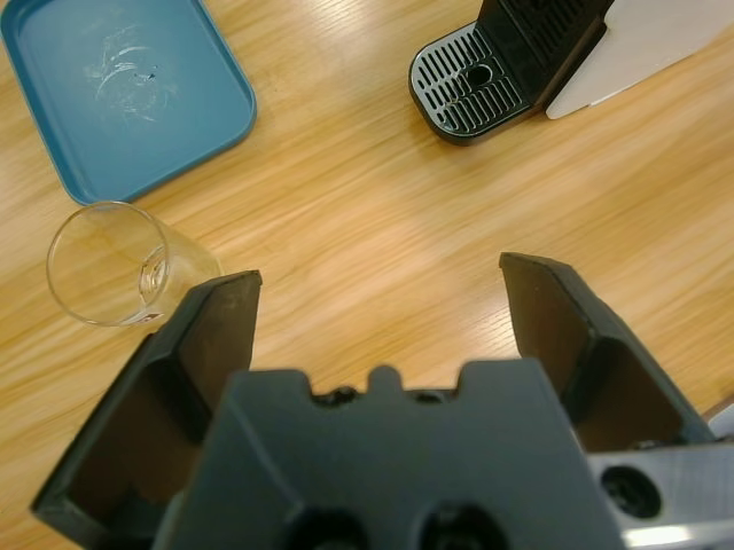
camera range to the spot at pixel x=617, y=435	75mm
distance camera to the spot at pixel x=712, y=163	287mm
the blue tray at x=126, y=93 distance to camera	284mm
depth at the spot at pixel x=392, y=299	274mm
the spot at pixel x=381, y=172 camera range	282mm
